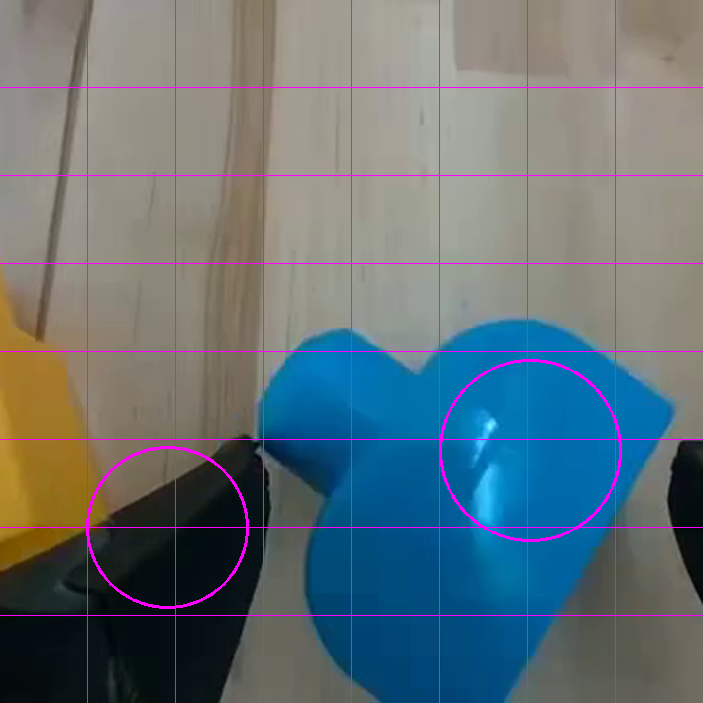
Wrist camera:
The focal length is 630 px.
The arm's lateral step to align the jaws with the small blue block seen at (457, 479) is 4 millimeters to the left.
